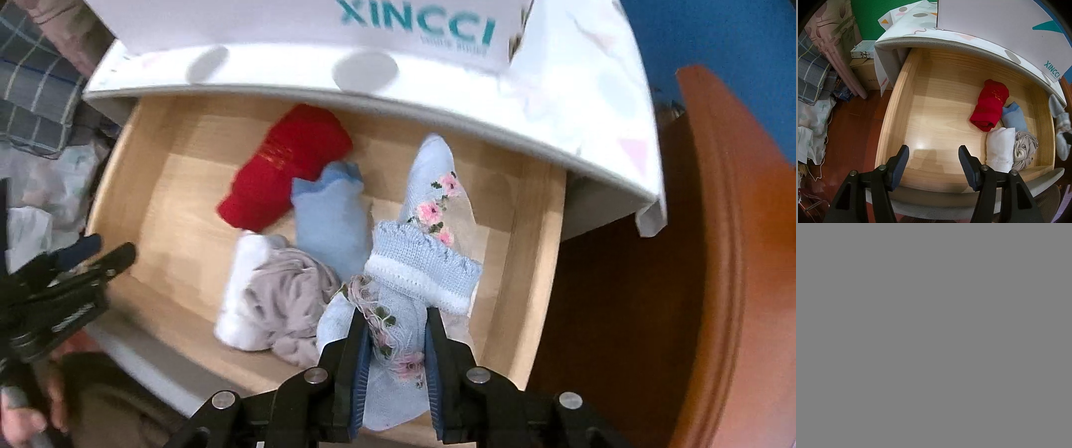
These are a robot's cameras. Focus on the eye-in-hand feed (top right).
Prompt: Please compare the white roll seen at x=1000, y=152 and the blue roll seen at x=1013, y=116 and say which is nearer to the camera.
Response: The white roll is closest.

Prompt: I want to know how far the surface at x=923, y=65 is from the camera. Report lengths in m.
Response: Close to 0.251 meters.

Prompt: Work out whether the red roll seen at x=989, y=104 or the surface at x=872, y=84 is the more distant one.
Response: The surface at x=872, y=84 is further.

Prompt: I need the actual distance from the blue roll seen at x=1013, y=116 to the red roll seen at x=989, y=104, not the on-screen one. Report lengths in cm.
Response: Just about 6.6 centimeters.

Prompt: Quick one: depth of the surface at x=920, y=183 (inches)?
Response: About 4.3 inches.

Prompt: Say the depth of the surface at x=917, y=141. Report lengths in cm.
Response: 19.4 centimeters or so.

